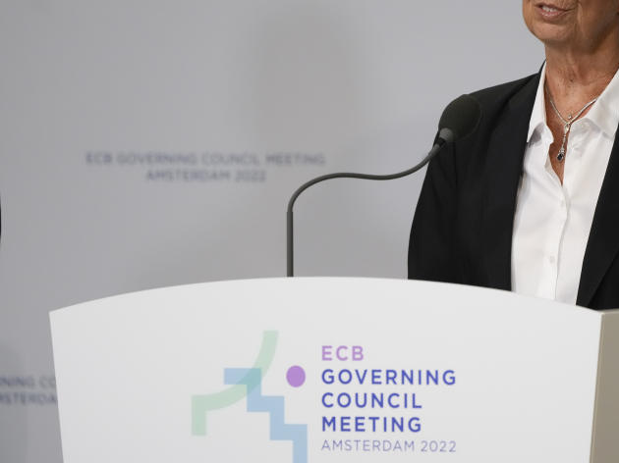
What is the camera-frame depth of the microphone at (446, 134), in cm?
811.4
